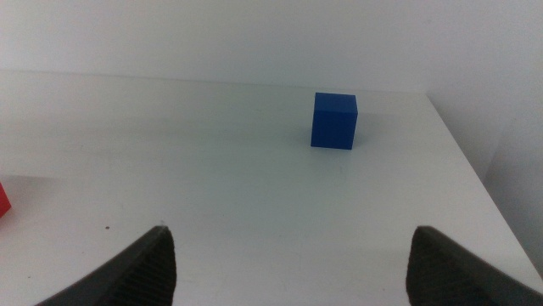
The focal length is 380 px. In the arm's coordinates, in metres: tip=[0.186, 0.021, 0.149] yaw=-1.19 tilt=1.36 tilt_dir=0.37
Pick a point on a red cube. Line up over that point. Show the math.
Red cube: at (3, 197)
Spot straight below the gripper: below the picture
Offset right in the picture ≈ -0.245 m
Offset up in the picture ≈ 0.190 m
Picture right, in the arm's axes = (cos(yaw), sin(yaw)) = (cos(-1.19), sin(-1.19)) = (0.372, -0.928)
Picture up, in the arm's axes = (-sin(yaw), cos(yaw)) = (0.928, 0.372)
Move = offset right · picture right + offset up · picture up = -0.245 · (0.372, -0.928) + 0.190 · (0.928, 0.372) = (0.085, 0.298) m
Goal = tip + move = (0.186, 0.021) + (0.085, 0.298) = (0.271, 0.319) m
Distance to move = √(0.085² + 0.298²) = 0.310 m
Lined up to begin with (within 0.02 m)? 0.310 ≥ 0.02, so no
